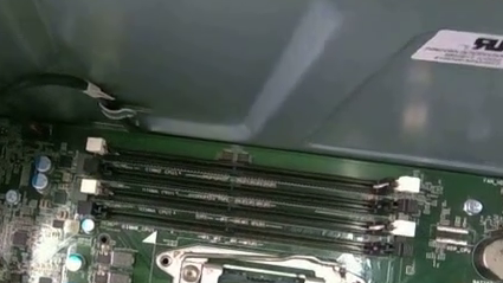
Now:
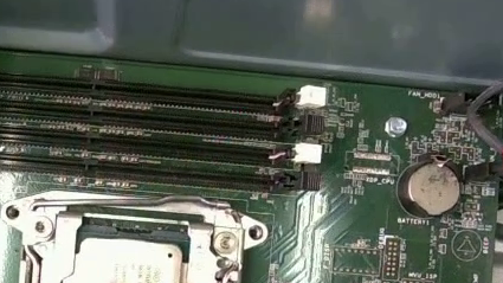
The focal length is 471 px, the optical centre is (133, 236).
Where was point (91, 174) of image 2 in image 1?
[228, 234]
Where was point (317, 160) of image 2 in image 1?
[412, 234]
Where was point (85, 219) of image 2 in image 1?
[224, 269]
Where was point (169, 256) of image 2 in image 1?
out of view
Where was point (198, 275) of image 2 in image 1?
out of view
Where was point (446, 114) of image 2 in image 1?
out of view
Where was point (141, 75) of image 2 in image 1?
[269, 159]
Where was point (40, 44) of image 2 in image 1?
[192, 132]
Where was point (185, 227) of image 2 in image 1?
[301, 280]
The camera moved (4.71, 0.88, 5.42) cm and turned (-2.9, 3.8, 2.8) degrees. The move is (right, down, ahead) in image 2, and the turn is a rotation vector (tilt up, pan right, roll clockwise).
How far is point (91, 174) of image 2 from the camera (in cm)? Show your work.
Match in image 1: (228, 234)
Lens distortion: small
With the camera's turn undone = (228, 234) rotated by (2.9, -3.8, -2.8) degrees = (195, 206)
Shift in x = 195 - 91 = 104 px
Pixels from centre = 195 - 133 = 62 px
Depth = (focal length * move right - pixels from centre * move ahead) / shift = (471 * 4.71 - 62 * 5.42) / 104 = (2218.41 - 336.04) / 104 = 1882.37 / 104 = 18.1 cm
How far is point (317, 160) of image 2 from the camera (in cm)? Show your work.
Match in image 1: (412, 234)
Lens distortion: small
With the camera's turn undone = (412, 234) rotated by (2.9, -3.8, -2.8) degrees = (371, 198)
Shift in x = 371 - 317 = 54 px
Pixels from centre = 371 - 133 = 238 px
Depth = (focal length * move right - pixels from centre * move ahead) / shift = (471 * 4.71 - 238 * 5.42) / 54 = (2218.41 - 1289.96) / 54 = 928.45 / 54 = 17.2 cm
